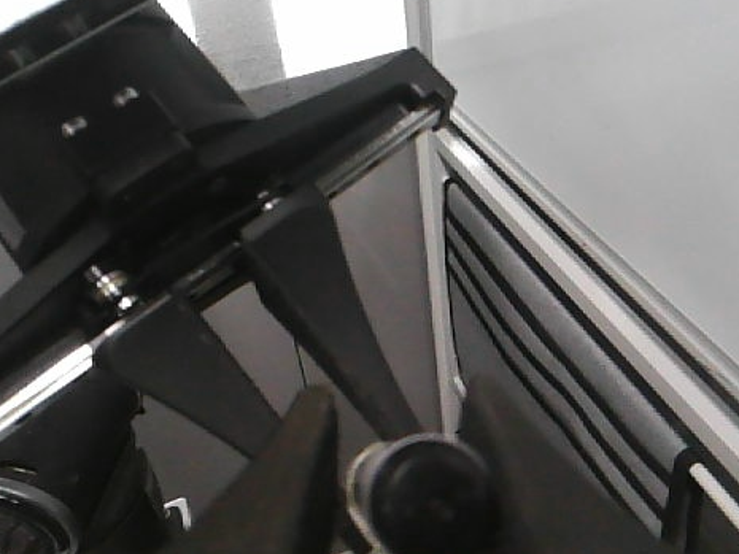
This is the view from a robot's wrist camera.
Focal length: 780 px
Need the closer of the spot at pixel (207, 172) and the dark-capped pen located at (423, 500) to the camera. The dark-capped pen located at (423, 500).
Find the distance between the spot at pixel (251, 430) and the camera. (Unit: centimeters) ~18.2 cm.
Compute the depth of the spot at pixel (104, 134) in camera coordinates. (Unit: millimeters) ~180 mm.
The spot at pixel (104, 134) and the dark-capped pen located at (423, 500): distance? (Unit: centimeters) ~12.9 cm.
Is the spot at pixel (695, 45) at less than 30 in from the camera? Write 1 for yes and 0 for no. 1
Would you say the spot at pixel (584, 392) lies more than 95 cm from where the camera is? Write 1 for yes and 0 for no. 0
